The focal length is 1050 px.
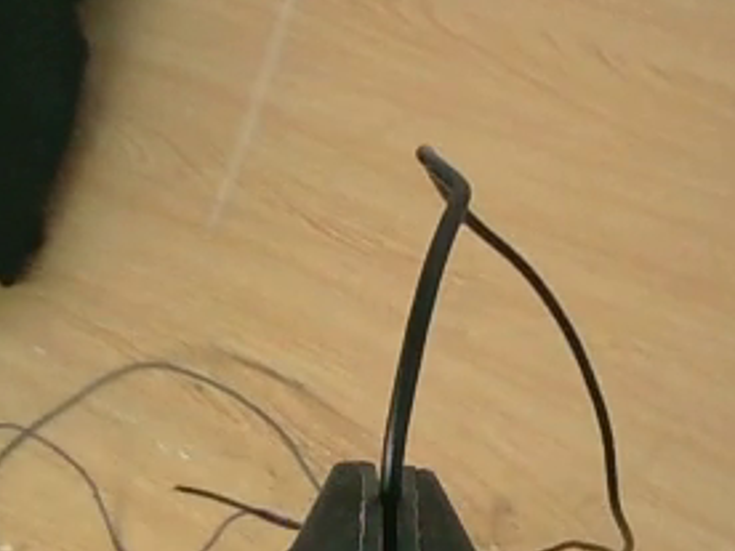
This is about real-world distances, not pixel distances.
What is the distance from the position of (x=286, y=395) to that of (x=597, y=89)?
25.7 centimetres

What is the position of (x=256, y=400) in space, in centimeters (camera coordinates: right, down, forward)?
(-6.0, 6.9, 57.6)

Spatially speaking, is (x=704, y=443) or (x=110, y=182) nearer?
(x=704, y=443)

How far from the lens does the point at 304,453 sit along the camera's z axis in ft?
1.803

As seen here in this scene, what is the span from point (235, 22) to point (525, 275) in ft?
1.023

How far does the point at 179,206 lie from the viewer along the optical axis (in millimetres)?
671

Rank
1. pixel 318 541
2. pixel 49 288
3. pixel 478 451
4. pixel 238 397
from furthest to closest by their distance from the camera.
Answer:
pixel 49 288, pixel 238 397, pixel 478 451, pixel 318 541

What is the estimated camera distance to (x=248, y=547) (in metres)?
0.530

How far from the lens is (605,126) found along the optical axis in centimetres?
60.6

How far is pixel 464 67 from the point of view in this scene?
663mm

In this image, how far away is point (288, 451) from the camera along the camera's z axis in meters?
0.553

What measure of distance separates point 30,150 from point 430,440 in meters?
0.334

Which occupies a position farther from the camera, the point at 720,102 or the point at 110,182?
the point at 110,182

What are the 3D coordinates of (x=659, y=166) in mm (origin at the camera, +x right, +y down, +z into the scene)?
(162, -60, 580)

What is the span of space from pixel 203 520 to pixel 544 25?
364mm

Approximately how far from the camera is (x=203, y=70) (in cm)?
73.3

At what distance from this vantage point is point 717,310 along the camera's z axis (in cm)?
52.2

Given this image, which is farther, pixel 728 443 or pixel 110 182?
pixel 110 182

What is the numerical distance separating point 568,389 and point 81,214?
1.136 ft

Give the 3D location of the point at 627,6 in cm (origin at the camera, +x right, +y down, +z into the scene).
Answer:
(16.0, -16.4, 65.0)

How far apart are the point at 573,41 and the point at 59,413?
0.379 metres

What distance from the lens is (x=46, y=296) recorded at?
0.663 m

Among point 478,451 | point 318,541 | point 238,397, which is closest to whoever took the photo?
point 318,541
